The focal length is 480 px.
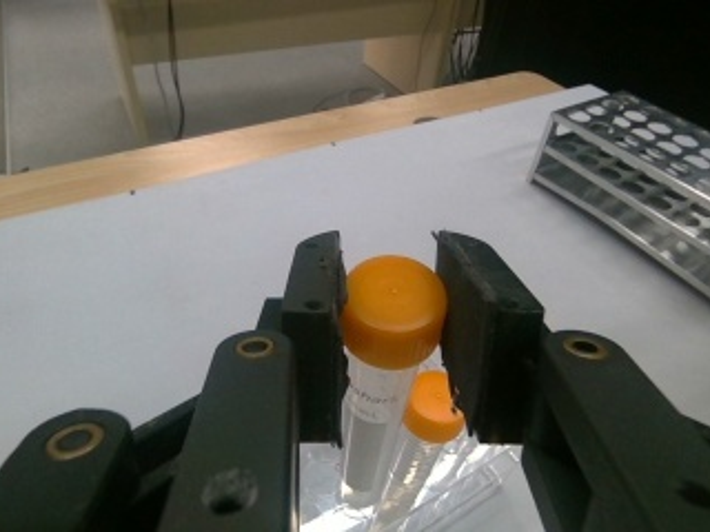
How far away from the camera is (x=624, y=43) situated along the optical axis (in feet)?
3.437

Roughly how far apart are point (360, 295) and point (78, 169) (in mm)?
457

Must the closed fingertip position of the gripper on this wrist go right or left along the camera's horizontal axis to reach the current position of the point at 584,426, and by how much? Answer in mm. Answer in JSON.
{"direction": "right", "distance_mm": 22}

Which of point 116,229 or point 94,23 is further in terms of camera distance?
point 94,23

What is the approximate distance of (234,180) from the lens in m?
0.432

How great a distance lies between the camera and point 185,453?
0.053 m

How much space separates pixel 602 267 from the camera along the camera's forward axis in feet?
1.278

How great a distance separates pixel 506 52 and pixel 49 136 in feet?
5.141

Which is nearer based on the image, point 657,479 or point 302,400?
point 657,479

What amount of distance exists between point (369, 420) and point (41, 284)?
30.4 cm

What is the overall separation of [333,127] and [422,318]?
0.489 metres

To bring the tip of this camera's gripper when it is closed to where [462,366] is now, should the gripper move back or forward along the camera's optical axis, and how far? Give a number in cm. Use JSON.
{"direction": "back", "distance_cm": 2.2}

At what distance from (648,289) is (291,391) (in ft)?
1.276

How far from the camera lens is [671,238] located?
1.274 feet

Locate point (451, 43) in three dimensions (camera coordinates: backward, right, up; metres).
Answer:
(-1.770, 0.351, 0.816)

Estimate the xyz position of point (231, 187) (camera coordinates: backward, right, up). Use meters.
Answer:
(-0.426, -0.110, 0.070)

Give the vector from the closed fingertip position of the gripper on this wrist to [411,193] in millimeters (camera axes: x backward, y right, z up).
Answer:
(-330, 45, 68)

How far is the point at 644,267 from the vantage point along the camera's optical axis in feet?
1.290

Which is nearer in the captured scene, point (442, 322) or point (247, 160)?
point (442, 322)

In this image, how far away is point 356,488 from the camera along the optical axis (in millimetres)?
153

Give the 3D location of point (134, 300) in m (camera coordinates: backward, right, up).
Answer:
(-0.324, -0.151, -0.024)

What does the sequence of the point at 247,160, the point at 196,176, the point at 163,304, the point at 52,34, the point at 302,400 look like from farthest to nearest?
the point at 52,34, the point at 247,160, the point at 196,176, the point at 163,304, the point at 302,400

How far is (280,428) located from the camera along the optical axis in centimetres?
5.7

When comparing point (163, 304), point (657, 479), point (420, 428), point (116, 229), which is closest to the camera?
point (657, 479)

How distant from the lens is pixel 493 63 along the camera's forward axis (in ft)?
4.747

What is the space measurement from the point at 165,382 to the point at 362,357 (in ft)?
0.725

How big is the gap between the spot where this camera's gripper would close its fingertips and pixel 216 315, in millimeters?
234
